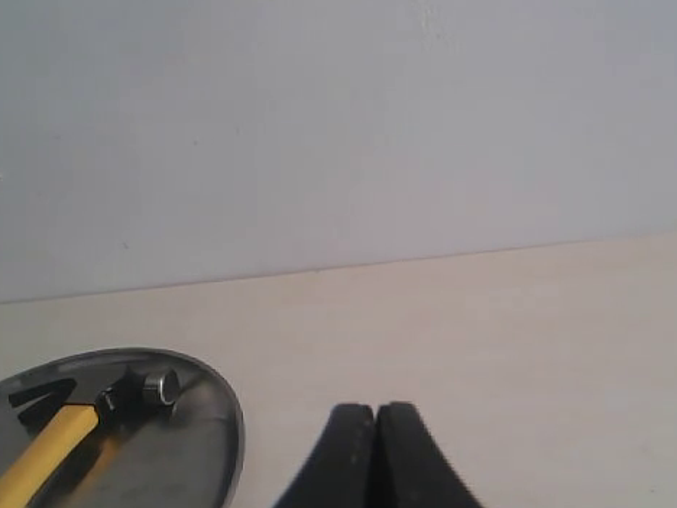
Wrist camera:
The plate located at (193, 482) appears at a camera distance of 42.6 centimetres.
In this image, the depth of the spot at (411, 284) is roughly 55.1 centimetres.
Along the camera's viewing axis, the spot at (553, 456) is 37.9 centimetres out.
